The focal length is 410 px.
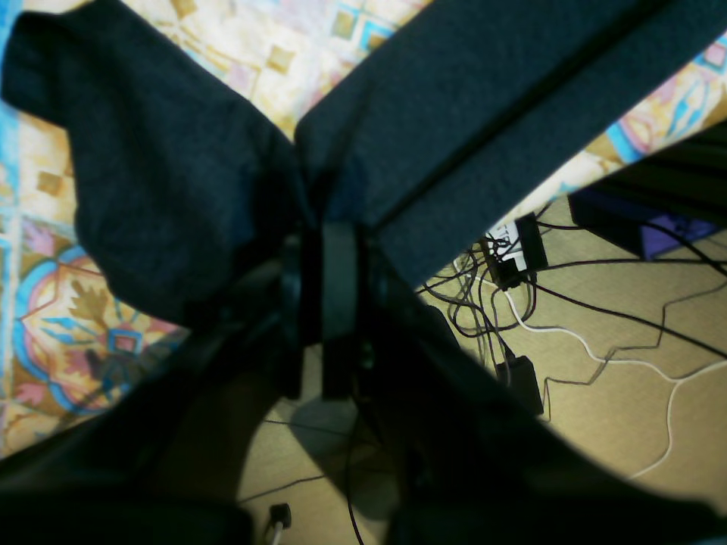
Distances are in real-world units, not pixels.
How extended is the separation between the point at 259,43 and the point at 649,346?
1495 mm

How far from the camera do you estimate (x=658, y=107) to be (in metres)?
0.15

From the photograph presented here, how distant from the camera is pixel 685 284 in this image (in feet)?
4.04

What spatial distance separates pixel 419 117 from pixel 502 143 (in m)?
0.03

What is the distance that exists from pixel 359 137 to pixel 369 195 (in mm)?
19

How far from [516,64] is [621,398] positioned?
59.42 inches

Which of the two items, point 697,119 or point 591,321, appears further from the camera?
point 591,321

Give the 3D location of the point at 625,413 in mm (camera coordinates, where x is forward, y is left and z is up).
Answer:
(1378, -837, -454)

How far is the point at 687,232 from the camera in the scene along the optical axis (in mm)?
404

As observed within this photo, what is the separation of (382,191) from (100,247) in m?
0.10

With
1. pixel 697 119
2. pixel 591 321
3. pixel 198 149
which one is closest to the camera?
pixel 198 149

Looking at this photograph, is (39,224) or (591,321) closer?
(39,224)

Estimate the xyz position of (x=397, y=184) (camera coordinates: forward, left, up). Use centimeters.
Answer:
(14.3, -1.1, 3.0)

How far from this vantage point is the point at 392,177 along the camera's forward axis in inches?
5.60

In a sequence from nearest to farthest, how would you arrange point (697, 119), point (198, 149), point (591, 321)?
1. point (198, 149)
2. point (697, 119)
3. point (591, 321)

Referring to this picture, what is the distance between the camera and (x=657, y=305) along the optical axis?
1.25 meters

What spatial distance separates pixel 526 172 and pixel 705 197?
0.29 meters

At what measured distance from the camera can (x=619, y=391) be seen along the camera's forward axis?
1348 mm

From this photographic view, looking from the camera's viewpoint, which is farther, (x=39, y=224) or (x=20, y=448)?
(x=20, y=448)

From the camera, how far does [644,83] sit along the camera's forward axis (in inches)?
5.88

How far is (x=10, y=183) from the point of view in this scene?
0.14 metres

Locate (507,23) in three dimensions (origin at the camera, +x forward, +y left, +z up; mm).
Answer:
(138, -46, 81)

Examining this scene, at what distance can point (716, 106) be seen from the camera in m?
0.16
